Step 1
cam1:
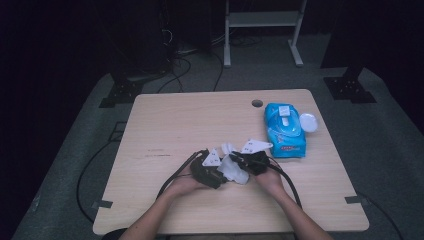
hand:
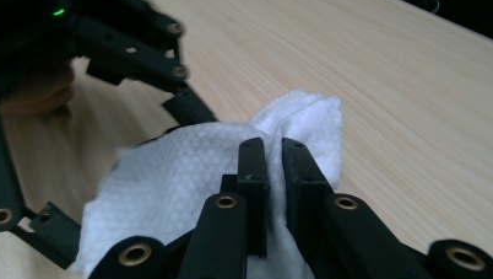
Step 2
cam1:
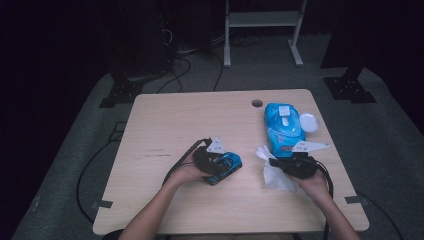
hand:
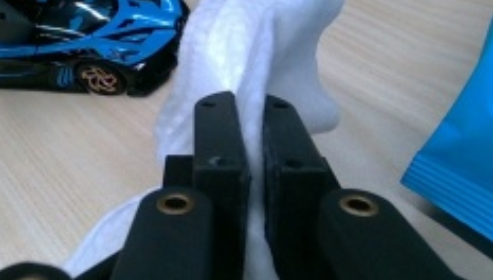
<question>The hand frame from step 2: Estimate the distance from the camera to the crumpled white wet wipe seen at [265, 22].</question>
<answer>121 millimetres</answer>
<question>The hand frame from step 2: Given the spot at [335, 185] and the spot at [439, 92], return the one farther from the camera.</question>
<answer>The spot at [439, 92]</answer>
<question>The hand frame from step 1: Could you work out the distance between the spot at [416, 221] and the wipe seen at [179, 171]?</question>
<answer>140 millimetres</answer>
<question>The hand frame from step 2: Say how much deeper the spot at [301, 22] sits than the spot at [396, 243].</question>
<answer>64 millimetres</answer>
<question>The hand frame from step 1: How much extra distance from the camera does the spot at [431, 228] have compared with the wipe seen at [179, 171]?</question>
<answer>64 millimetres</answer>
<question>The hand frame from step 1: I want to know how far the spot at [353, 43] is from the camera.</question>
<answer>283 millimetres</answer>
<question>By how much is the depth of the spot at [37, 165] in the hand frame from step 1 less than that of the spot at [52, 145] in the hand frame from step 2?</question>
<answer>40 millimetres</answer>
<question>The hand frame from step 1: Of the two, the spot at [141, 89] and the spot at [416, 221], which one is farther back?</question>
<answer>The spot at [141, 89]</answer>
